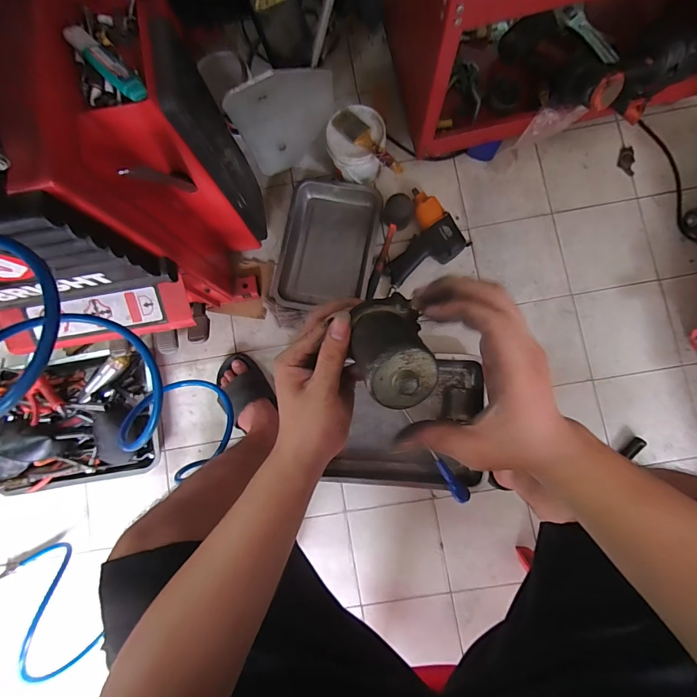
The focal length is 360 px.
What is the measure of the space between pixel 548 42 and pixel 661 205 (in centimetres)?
46.2

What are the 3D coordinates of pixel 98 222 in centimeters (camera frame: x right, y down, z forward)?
(-30.2, -15.2, 43.3)

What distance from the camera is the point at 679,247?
2.795 feet

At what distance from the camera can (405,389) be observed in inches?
8.98

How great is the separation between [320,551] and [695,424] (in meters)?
0.89

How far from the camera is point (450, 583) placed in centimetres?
80.5

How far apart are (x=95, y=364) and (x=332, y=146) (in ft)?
2.56

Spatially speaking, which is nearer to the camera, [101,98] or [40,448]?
[101,98]

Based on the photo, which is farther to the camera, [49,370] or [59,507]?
[59,507]

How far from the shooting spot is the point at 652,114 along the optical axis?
3.017 feet

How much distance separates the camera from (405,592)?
31.94 inches

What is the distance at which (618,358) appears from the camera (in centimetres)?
82.6

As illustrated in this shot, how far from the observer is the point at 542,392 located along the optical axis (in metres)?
0.24

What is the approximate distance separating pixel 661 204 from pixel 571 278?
28.8cm

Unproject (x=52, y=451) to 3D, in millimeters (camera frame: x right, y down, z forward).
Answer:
(-661, 230, 802)

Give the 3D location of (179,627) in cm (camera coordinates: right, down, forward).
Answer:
(-12.2, 20.2, 26.0)

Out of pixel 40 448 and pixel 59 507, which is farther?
pixel 59 507

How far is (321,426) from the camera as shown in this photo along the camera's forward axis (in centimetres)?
28.1

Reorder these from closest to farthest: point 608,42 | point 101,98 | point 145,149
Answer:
point 101,98 → point 145,149 → point 608,42

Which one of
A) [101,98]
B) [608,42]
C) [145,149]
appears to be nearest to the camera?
[101,98]

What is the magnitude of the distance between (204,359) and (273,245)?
332 mm

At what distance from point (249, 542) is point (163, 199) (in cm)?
53.8

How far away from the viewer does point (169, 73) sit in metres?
0.42
